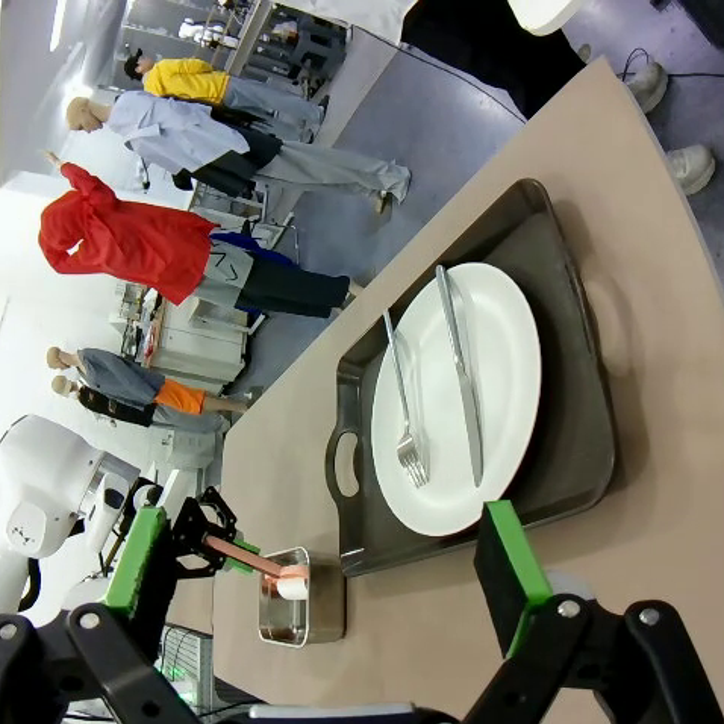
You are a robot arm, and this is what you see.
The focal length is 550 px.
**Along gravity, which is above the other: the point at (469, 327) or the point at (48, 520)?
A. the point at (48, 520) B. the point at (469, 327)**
A.

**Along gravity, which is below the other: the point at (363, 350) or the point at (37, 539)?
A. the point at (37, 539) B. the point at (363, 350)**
B.

